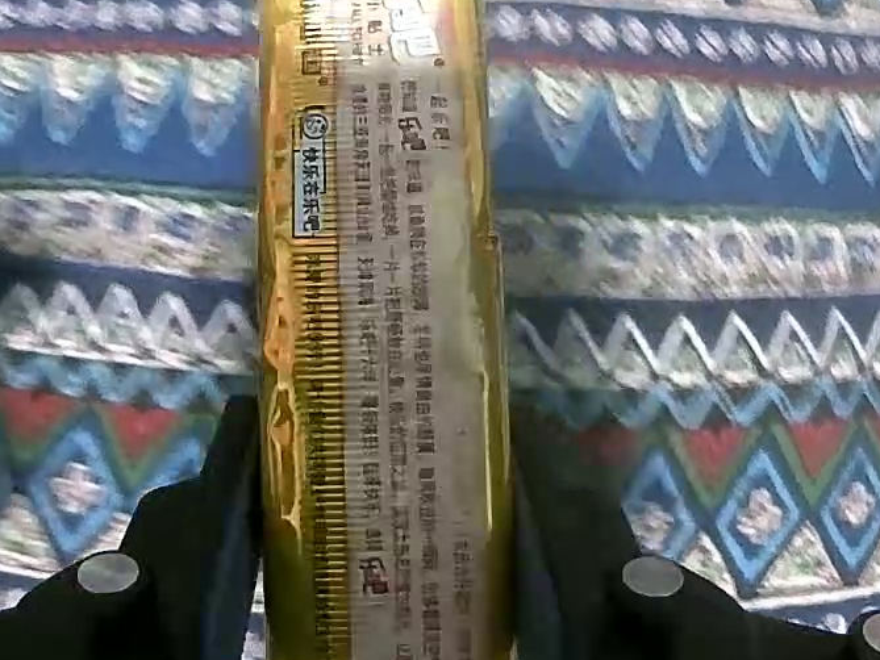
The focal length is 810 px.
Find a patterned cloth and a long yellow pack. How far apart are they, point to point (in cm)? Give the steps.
Patterned cloth: pixel (801, 146), depth: about 25.9 cm
Long yellow pack: pixel (378, 282), depth: about 9.9 cm
Difference in the image plane: about 15.4 cm
Depth difference = 25.9 - 9.9 = 16.0 cm
Total distance = sqrt(difference in the image plane^2 + depth difference^2) = sqrt(15.4^2 + 16.0^2) = 22.2 cm
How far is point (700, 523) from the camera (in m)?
0.22
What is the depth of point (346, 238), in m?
0.10
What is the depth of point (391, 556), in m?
0.09
